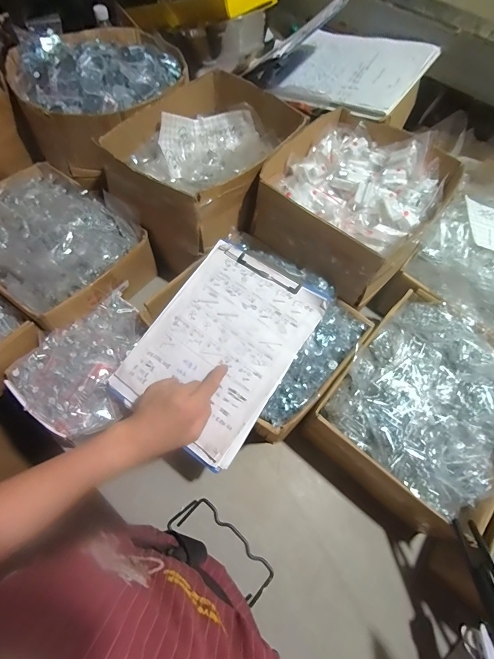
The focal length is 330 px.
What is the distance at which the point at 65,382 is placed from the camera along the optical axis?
0.517 meters

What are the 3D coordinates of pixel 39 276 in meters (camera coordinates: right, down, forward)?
(-0.346, -0.089, 0.544)

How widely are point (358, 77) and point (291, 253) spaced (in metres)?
0.398

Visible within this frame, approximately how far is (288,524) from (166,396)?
31.0 centimetres

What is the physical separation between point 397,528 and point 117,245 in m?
0.676

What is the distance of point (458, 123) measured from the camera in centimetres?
73.6

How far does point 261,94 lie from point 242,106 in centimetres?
4.4

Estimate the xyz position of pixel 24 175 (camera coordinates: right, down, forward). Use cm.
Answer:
(-45.4, -31.4, 66.3)

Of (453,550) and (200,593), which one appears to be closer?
(200,593)

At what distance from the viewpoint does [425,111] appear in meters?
0.853

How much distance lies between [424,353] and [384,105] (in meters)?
0.471

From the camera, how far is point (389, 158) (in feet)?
1.975

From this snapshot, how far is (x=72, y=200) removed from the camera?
629 millimetres

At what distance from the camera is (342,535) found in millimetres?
521

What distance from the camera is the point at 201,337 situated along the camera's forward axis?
1.663 ft

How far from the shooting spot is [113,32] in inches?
29.54

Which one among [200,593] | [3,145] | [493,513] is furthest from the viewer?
[3,145]

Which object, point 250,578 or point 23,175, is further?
point 23,175

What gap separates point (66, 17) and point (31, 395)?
47.26 inches

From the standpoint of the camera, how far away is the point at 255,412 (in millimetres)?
463

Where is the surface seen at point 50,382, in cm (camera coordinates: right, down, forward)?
(-31.2, 8.4, 51.8)

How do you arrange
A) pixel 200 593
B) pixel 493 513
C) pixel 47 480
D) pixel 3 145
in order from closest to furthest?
pixel 200 593 → pixel 47 480 → pixel 493 513 → pixel 3 145

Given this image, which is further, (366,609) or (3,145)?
(3,145)
